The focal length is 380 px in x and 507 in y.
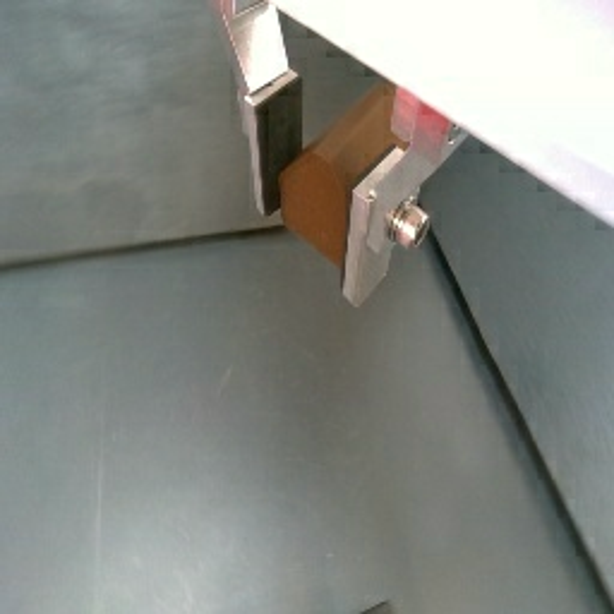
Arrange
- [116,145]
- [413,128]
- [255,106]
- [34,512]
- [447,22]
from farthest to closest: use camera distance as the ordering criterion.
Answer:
[116,145] > [34,512] > [255,106] > [413,128] > [447,22]

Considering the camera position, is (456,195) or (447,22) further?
(456,195)

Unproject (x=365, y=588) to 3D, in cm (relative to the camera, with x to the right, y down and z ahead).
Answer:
(3.4, 10.8, 19.0)

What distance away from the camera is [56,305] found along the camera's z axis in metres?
0.254

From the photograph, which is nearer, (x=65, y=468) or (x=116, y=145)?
(x=65, y=468)

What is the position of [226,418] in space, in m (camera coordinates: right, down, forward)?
(-0.044, 0.051, 0.227)

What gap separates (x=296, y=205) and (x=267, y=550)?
0.136 m

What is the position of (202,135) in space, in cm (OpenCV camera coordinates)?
(-7.1, -9.4, 27.2)

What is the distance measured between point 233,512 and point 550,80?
196 millimetres

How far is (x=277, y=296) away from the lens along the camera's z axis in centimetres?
27.3

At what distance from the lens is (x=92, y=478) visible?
8.06 inches

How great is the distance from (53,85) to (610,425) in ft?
1.226

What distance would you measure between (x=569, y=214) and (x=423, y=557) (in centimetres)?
18.7

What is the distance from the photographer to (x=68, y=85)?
9.83 inches

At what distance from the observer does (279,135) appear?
13.5 centimetres

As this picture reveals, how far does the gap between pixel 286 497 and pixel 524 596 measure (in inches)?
5.12

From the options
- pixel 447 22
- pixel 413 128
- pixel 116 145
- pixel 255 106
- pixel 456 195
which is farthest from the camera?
pixel 456 195

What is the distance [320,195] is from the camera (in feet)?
0.435

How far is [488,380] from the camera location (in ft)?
0.829

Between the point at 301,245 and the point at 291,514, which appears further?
the point at 301,245

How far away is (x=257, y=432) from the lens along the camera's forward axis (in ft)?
0.736

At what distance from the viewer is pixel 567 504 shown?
20.6 centimetres

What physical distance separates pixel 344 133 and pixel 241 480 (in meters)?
0.151
